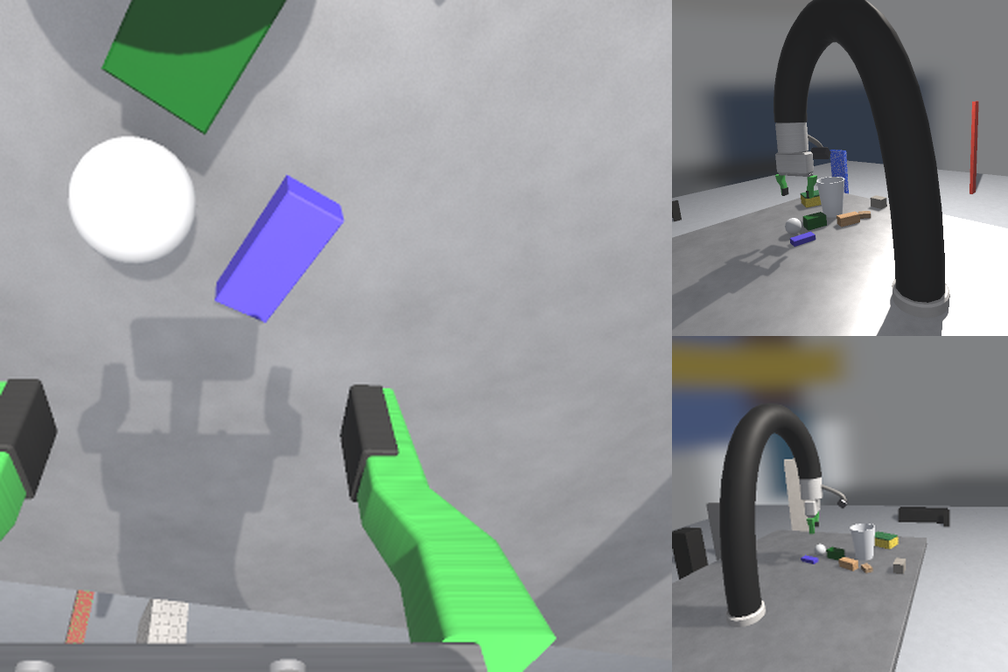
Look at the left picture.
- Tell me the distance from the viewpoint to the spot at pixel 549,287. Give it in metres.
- 0.255 m.
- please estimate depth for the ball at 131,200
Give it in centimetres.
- 15.7 cm.
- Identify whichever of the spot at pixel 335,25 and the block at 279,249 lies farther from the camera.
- The block at 279,249.
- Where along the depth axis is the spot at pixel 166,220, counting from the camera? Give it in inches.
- 6.5 in.
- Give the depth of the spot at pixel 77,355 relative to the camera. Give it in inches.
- 9.7 in.
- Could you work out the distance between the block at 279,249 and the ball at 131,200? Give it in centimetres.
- 6.4 cm.
